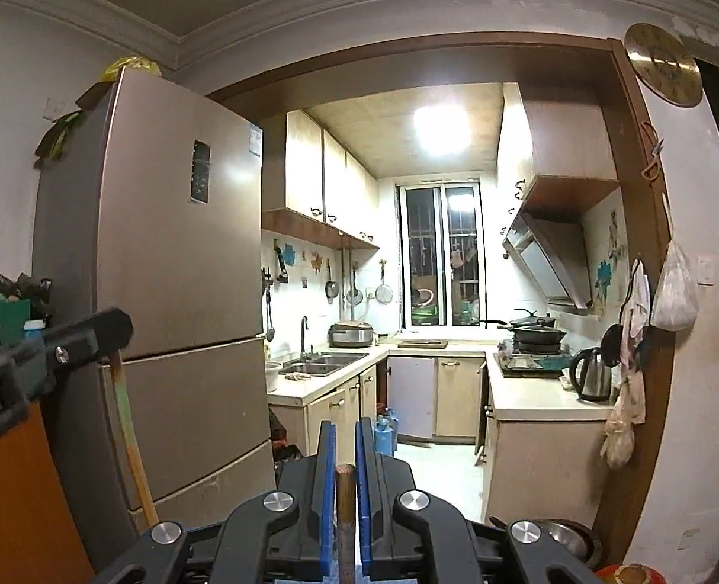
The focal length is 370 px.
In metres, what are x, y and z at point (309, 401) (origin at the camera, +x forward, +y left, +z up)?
(1.541, 0.218, -0.476)

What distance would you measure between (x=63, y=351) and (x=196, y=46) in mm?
1861

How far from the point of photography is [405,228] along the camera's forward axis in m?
3.364

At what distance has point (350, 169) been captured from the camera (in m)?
2.625

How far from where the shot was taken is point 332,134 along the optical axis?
91.75 inches

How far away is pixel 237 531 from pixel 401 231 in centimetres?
338.4

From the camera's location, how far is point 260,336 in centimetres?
110.1

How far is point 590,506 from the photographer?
1.095 metres

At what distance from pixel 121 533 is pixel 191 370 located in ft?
1.596

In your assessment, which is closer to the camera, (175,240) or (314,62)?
(175,240)

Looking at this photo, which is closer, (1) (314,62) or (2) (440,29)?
(2) (440,29)

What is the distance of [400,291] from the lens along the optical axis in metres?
3.308

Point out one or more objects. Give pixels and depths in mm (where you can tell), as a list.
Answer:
- kitchen counter [539,404]: 1248 mm
- tall fridge [179,285]: 798 mm
- kettle [594,373]: 1236 mm
- wall clock [664,65]

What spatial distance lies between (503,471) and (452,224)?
2442 mm

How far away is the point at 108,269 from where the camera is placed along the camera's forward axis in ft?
2.043

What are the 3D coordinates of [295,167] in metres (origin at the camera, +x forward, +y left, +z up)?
(1.814, 0.323, 0.656)

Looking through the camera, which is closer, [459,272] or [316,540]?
[316,540]

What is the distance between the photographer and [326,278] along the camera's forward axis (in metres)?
3.061
